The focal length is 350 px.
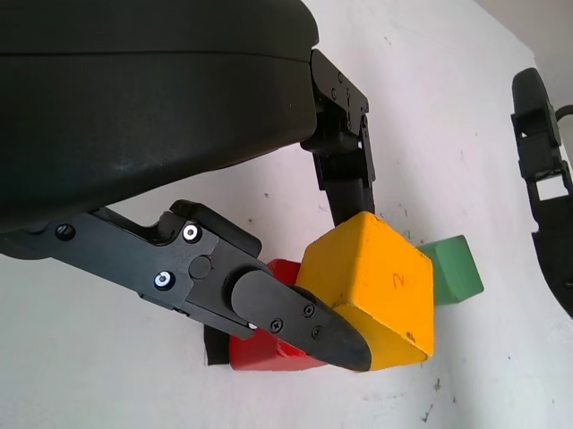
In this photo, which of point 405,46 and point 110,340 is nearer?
point 110,340

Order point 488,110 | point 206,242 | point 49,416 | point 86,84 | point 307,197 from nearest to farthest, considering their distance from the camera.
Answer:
1. point 86,84
2. point 206,242
3. point 49,416
4. point 307,197
5. point 488,110

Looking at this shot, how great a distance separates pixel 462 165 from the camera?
1.445ft

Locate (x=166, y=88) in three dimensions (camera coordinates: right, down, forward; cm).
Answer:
(-1.9, -2.0, 5.5)

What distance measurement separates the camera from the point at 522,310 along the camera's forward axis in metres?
0.415

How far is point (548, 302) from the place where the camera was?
0.463 m

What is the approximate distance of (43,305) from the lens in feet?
0.510

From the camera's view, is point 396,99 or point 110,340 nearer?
point 110,340

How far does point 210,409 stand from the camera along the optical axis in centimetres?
17.9

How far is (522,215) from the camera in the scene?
50.6 cm

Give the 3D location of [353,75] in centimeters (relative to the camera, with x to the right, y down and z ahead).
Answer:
(6.8, -13.7, 35.3)

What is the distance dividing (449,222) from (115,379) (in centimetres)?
34.5

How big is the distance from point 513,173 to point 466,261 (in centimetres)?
34.1

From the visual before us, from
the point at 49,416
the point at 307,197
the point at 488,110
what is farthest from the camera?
the point at 488,110

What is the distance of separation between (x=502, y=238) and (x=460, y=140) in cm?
13.7

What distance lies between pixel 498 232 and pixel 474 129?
0.154m

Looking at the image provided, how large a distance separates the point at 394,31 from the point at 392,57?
1.97 inches

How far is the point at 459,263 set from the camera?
273 mm

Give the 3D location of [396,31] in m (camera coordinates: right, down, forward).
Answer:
(0.139, -0.227, 0.439)

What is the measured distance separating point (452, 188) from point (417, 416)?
25.4 cm

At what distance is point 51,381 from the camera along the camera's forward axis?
0.148 m

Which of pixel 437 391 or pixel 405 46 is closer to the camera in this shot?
pixel 437 391

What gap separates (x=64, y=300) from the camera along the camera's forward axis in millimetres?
160
